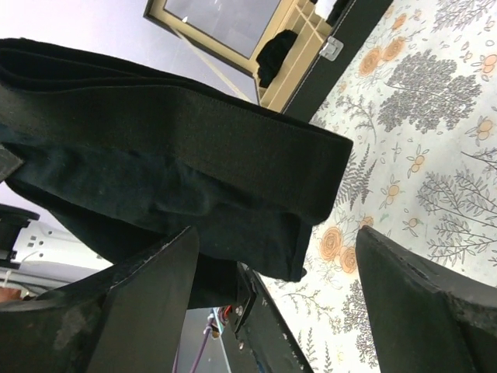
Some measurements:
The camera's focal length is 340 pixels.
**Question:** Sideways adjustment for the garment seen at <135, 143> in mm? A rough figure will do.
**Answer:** Left 63 millimetres

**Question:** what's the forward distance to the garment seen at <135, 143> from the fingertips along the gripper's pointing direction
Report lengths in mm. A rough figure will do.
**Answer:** 32 millimetres

